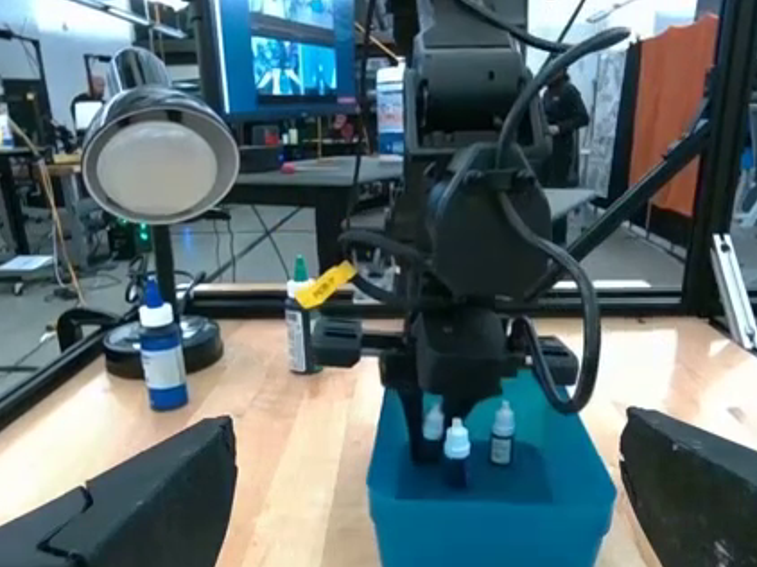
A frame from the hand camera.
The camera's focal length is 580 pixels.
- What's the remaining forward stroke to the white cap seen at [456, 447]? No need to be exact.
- 9 in
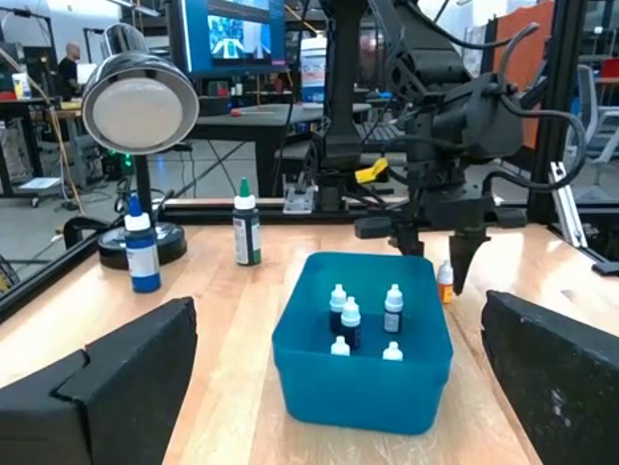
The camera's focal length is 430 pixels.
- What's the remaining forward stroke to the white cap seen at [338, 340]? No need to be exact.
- 9 in
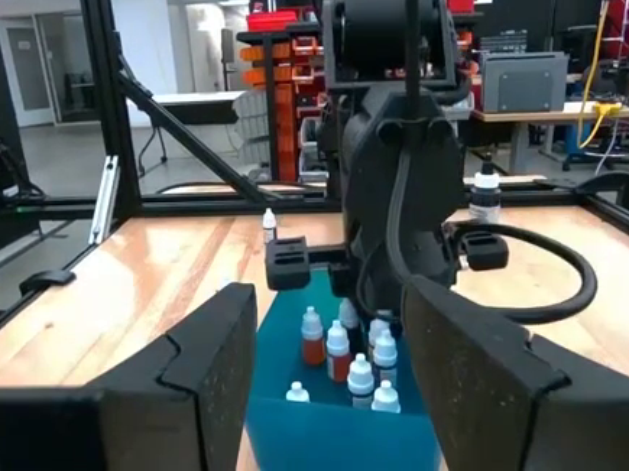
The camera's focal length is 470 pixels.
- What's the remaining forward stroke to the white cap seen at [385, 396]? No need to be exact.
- 6 in
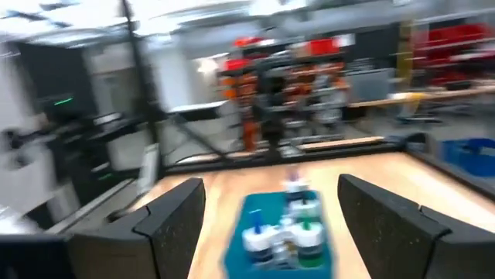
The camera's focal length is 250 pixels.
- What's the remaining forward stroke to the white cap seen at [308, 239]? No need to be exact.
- 5 in
